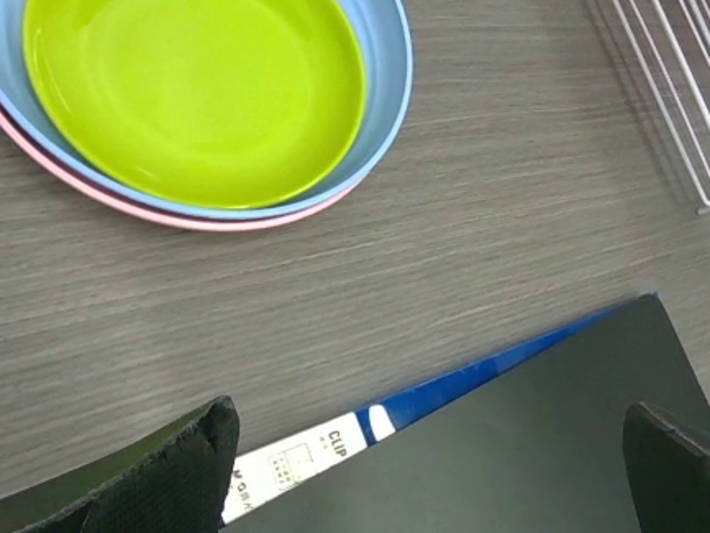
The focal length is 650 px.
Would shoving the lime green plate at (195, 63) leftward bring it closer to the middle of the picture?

No

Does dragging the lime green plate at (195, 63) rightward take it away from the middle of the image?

No

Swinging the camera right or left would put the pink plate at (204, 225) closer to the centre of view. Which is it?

Left

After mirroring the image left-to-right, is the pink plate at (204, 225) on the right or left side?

Right

